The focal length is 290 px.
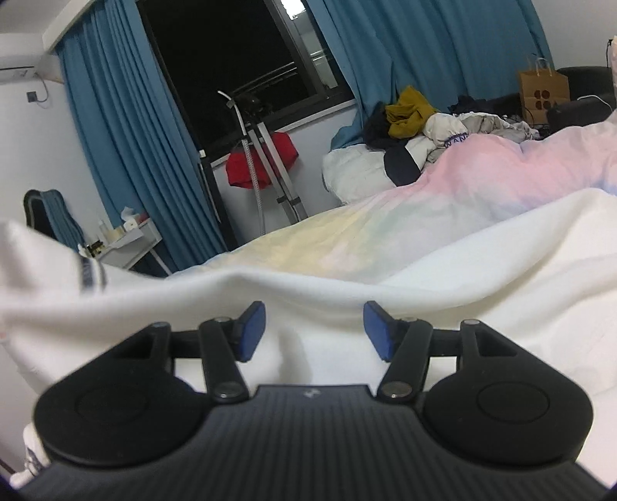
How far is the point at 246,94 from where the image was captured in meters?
1.097

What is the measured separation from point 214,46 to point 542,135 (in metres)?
1.938

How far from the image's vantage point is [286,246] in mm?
553

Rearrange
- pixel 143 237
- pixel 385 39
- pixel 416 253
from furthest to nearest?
pixel 143 237, pixel 385 39, pixel 416 253

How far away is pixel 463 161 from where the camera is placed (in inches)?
18.00

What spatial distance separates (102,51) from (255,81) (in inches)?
49.67

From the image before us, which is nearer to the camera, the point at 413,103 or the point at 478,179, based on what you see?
the point at 478,179

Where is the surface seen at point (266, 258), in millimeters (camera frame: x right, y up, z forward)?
(-92, -31, 544)

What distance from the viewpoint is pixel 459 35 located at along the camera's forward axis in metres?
1.127

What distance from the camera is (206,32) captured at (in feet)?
4.656

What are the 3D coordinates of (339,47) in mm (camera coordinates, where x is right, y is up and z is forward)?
(123, 962, 1184)

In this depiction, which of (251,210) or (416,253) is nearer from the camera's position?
(416,253)

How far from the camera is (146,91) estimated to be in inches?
56.66

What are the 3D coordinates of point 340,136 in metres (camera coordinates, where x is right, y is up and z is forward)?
(0.130, 0.520, 1.355)

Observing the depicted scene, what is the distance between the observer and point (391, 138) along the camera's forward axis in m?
1.126

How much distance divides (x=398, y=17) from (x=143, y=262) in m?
2.325

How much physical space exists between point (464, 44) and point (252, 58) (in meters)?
1.274

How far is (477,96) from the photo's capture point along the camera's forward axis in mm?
1277

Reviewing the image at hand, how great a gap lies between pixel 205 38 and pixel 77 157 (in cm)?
131.1

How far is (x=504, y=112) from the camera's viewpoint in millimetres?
1204

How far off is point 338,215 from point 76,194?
2.036 m

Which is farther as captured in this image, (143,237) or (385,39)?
(143,237)

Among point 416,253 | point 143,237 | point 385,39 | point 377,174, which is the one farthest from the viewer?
point 143,237
